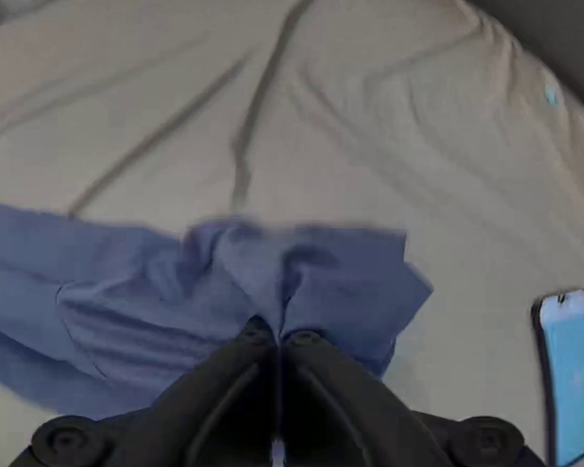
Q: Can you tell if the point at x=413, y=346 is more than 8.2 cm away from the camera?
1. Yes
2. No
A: 1.
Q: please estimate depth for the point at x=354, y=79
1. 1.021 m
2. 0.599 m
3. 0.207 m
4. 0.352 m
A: 4.
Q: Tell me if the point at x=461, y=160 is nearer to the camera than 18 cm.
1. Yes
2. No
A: 2.
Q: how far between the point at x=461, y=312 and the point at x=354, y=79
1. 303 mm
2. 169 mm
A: 1.
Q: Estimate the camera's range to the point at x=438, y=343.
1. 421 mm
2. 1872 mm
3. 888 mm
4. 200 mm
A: 4.
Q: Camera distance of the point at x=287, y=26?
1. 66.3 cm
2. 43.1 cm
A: 2.
